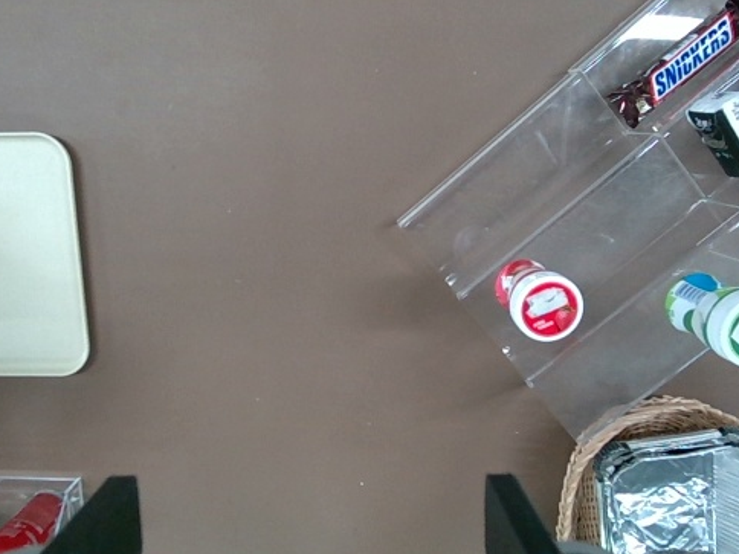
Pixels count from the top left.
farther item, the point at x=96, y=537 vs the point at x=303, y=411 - the point at x=303, y=411
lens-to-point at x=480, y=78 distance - 57.1 cm
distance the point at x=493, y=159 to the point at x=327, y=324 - 23.2 cm
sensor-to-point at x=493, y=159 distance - 58.4 cm
